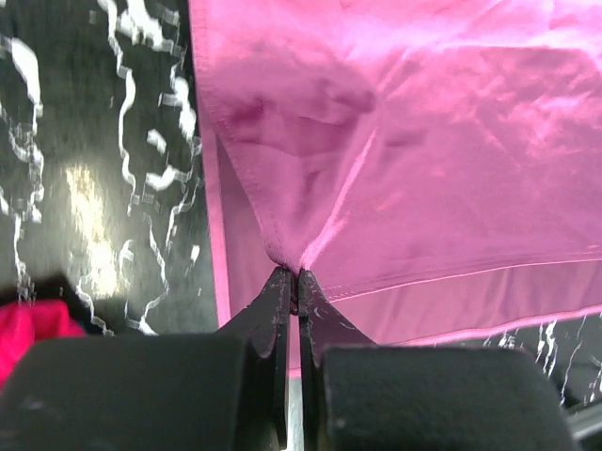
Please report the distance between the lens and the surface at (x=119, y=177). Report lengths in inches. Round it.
Depth: 8 in.

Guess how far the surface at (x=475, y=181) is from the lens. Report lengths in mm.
258 mm or so.

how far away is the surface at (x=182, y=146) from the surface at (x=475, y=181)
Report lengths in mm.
Roughly 197 mm.

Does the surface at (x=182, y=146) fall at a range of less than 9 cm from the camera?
no

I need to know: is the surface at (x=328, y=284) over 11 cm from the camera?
yes

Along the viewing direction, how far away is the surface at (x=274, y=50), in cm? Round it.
Around 20 cm.

